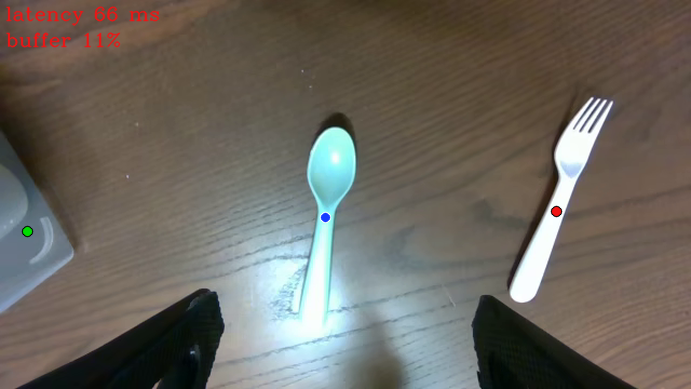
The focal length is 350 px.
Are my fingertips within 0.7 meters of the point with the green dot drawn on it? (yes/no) yes
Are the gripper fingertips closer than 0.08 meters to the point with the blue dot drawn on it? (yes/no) no
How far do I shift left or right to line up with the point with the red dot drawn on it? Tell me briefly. 0.156 meters to the right.
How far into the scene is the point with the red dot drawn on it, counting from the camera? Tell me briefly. Roughly 0.256 meters from the viewpoint.
